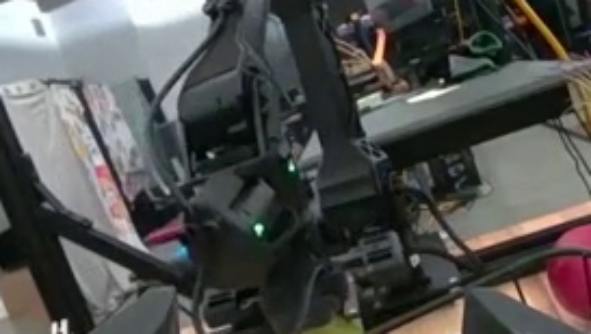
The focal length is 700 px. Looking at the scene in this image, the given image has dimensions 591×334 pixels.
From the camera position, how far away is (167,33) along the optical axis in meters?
5.164

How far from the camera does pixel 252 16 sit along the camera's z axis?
60.7 cm

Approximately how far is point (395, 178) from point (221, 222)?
0.312m

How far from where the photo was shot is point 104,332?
8.5 centimetres

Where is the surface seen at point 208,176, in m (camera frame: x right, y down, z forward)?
(-0.067, 0.008, 0.533)

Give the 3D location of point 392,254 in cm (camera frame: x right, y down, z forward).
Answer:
(8.2, 7.5, 60.1)

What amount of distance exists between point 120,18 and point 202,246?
4.802 meters

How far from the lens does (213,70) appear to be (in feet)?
1.868

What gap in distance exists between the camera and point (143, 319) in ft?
0.294

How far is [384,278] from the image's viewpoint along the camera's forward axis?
1.971ft

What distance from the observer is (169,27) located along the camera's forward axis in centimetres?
517.0

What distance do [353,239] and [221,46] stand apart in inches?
10.44

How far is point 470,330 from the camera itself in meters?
0.105

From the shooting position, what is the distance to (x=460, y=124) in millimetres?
1121

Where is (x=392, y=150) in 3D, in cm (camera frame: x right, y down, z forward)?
(14.9, -2.4, 109.8)

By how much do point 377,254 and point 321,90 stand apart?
0.675ft

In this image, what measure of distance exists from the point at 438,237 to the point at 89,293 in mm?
415
